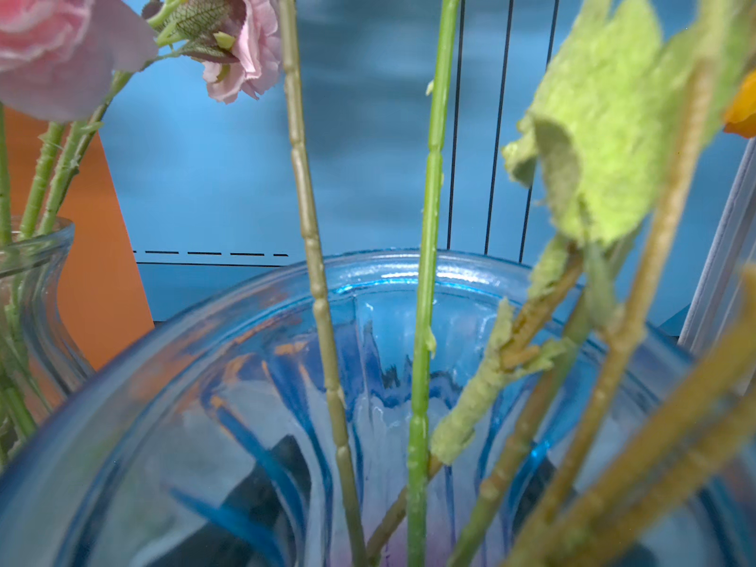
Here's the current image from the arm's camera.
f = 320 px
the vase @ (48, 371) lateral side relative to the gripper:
left
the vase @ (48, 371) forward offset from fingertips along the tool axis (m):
0.06
